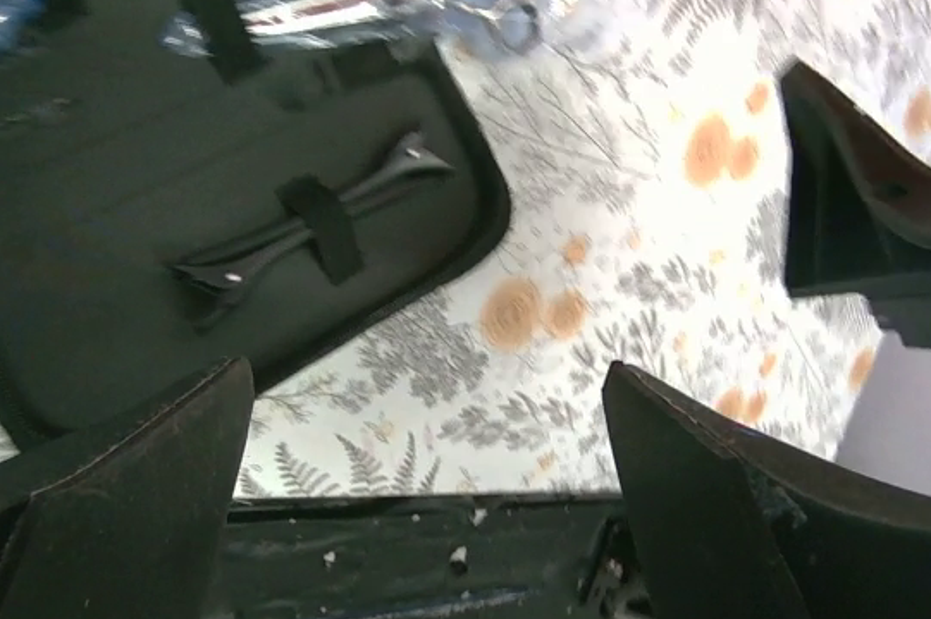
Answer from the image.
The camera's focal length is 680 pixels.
- Which vertical edge of the frame is not the closest one to the black pouch, right or left?
A: right B: left
- A: right
- Someone sees this photo reflected in a mirror. Which half, left or right, should they look at to find the black pouch?
A: right B: left
- A: right
